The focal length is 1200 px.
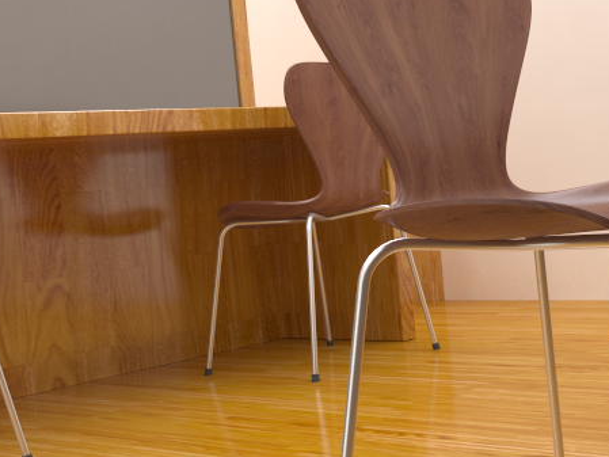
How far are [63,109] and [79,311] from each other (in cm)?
49

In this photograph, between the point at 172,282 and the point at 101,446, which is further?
the point at 172,282

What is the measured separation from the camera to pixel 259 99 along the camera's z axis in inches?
177

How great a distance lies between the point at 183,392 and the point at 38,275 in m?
0.49

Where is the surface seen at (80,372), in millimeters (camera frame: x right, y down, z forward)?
(-527, 342, 2929)

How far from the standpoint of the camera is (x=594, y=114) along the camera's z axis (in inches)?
136

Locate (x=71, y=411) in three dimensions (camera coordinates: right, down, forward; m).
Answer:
(-0.48, 0.38, 2.55)

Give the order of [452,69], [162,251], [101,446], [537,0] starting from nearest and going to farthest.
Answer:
1. [452,69]
2. [101,446]
3. [162,251]
4. [537,0]

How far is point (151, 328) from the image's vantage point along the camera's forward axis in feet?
10.1

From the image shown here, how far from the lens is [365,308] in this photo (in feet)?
3.84

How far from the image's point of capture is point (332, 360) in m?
2.88

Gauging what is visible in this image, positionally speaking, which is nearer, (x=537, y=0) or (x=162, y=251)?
(x=162, y=251)

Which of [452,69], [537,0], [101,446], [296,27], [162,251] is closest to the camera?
[452,69]

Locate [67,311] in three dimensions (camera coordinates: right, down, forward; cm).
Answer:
(-55, 20, 291)

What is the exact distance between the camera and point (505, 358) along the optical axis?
2.62 metres

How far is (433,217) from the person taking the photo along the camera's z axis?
1.06 m

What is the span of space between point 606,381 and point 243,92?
4.95 feet

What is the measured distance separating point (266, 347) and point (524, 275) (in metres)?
0.93

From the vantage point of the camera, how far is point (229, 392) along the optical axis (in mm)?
2572

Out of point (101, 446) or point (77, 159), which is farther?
point (77, 159)

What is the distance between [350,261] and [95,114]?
3.10ft

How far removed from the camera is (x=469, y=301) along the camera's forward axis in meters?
3.82

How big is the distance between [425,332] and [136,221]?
2.64ft
